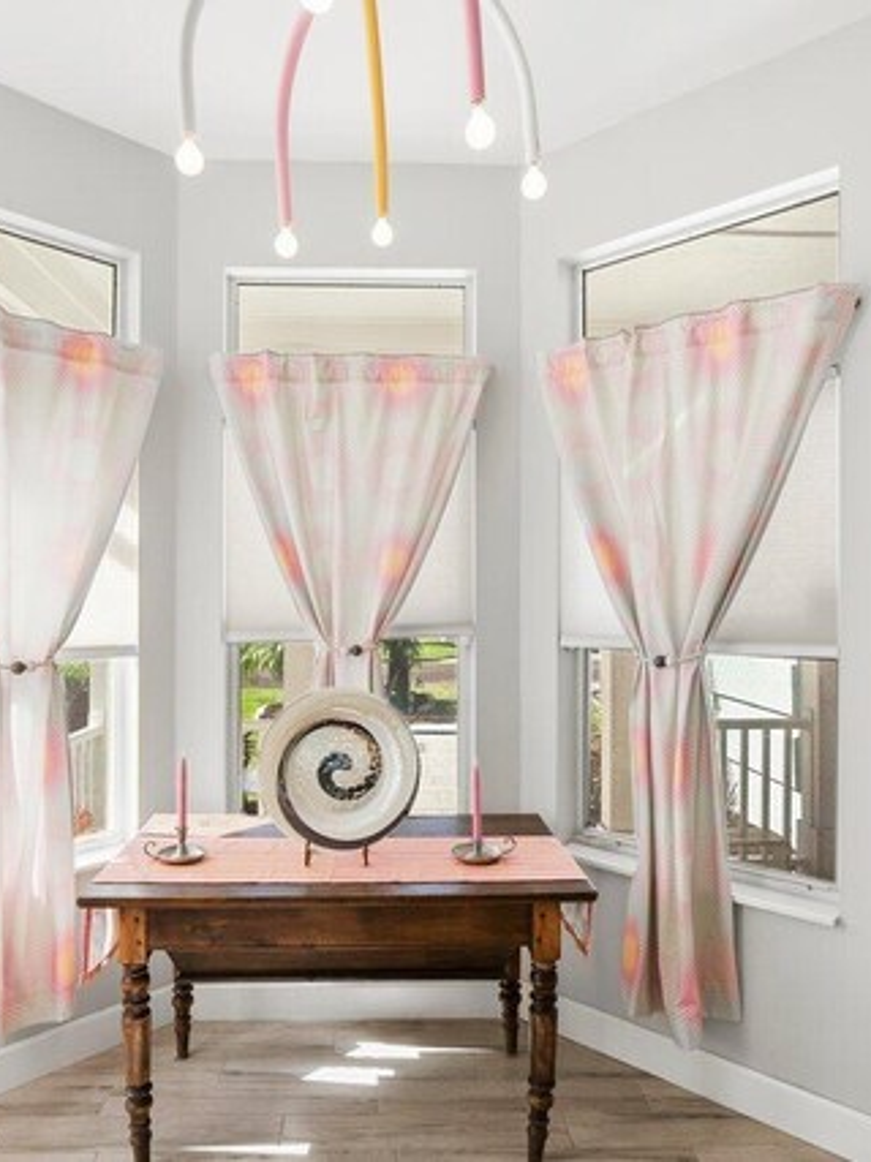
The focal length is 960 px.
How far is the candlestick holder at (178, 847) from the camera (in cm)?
249.3
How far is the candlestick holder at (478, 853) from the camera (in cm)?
250.3
